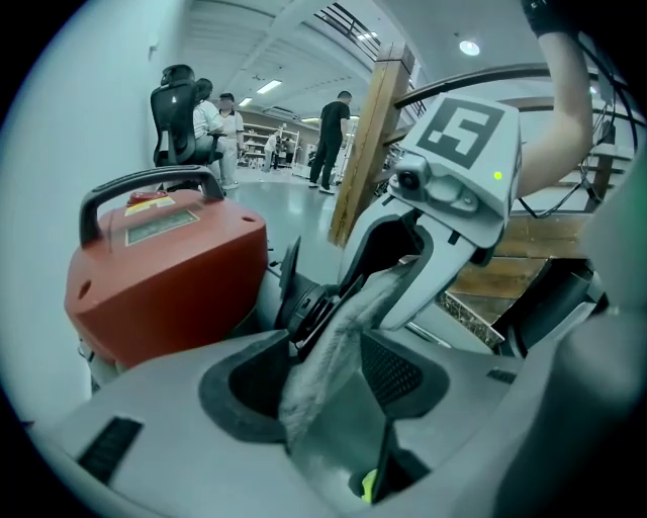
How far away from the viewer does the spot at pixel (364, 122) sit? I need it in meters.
Around 0.63 m.
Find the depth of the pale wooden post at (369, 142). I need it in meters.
Around 0.66 m.
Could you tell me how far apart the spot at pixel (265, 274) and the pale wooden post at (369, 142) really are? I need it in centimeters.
Around 86 cm.
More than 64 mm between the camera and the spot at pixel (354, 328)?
Yes.
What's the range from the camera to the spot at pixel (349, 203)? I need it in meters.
Around 0.86 m.
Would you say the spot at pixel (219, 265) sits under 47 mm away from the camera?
No.
